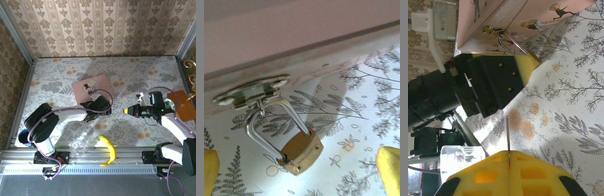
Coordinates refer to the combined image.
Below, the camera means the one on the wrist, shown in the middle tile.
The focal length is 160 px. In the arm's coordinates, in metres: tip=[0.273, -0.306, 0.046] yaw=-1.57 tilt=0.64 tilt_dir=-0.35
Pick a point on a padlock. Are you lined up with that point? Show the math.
Padlock: pixel (302, 151)
Spot straight below the gripper: (293, 153)
Gap right in the picture ≈ 0.006 m
Gap up in the picture ≈ 0.001 m
Picture right, in the arm's axes = (cos(yaw), sin(yaw)) = (cos(-1.57), sin(-1.57)) = (0.001, -1.000)
Picture up, in the arm's axes = (-sin(yaw), cos(yaw)) = (1.000, 0.001)
Move = gap right × picture right + gap up × picture up = 0.006 × (0.001, -1.000) + 0.001 × (1.000, 0.001) = (0.001, -0.006) m
Goal = tip + move = (0.273, -0.306) + (0.001, -0.006) = (0.274, -0.312) m
Distance to move = √(0.001² + (-0.006)²) = 0.006 m
Lined up (within 0.02 m)? 0.006 < 0.02, so yes
